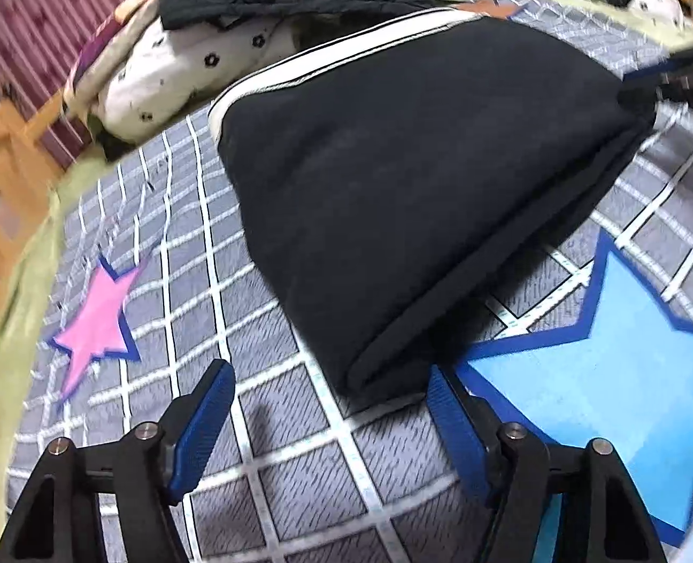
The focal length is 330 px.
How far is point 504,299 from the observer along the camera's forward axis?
13.3 centimetres

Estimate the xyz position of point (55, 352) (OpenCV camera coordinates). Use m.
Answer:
(-0.289, 0.072, 0.228)

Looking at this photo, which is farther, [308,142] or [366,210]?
[308,142]

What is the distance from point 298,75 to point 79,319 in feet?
1.018

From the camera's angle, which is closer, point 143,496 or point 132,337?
point 143,496

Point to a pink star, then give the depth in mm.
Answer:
(94, 319), 230 mm

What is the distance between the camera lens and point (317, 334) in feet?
0.408

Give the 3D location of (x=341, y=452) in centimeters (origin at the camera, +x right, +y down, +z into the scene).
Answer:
(-0.1, 6.6, 11.5)

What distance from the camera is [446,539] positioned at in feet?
0.270

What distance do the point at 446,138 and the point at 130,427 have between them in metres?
0.240

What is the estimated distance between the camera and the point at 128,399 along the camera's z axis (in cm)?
16.5

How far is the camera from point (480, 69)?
0.605ft

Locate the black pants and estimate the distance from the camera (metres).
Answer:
(416,164), 0.142 metres

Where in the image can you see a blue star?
(613, 379)

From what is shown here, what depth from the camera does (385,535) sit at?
89 millimetres

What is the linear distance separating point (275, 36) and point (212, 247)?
1.608 ft

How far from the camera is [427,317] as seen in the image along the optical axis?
108 mm

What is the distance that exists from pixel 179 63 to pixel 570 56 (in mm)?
567

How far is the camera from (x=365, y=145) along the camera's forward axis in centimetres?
16.4

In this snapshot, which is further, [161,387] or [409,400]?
[161,387]
